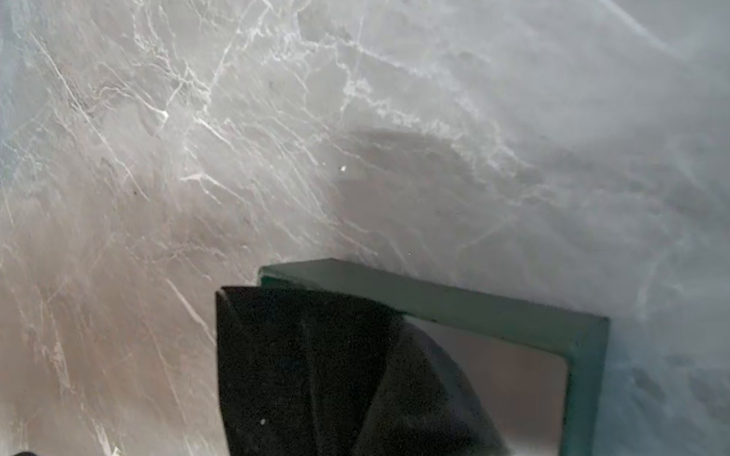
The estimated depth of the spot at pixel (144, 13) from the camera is 22.3 cm.
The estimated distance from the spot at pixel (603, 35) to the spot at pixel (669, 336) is 6.5 cm.
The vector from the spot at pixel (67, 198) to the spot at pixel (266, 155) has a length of 15.2 cm.
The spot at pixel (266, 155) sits 18.0 cm from the camera.
